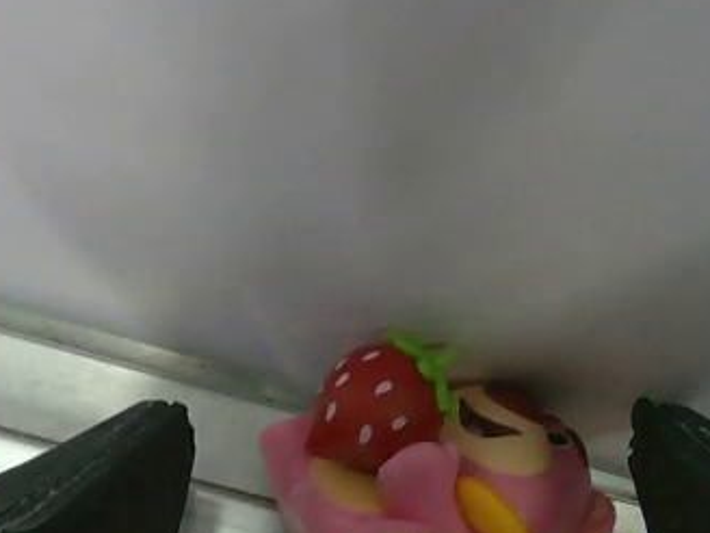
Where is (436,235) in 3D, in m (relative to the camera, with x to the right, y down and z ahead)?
(0.011, -0.004, 0.111)

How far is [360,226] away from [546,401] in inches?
2.23

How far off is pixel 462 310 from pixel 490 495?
30mm

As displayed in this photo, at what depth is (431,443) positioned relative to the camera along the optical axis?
0.131 m

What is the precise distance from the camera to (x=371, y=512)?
0.428ft

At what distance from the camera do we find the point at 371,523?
128 millimetres

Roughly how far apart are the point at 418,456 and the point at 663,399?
0.043 metres

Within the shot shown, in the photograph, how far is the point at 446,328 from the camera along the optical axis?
133mm

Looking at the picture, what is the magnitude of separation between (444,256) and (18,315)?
3.70 inches

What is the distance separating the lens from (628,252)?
10.4 centimetres

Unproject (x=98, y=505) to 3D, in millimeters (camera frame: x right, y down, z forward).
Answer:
(-32, 30, 110)

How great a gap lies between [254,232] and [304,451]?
0.141 ft

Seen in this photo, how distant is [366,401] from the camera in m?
0.131

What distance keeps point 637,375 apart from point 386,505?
0.045 meters

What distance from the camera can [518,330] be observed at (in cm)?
12.9

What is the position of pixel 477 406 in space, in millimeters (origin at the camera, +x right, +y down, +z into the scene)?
(21, 24, 145)

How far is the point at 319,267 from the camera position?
0.126 m

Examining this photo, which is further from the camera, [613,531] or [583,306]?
[613,531]

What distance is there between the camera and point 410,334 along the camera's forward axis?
5.40 inches
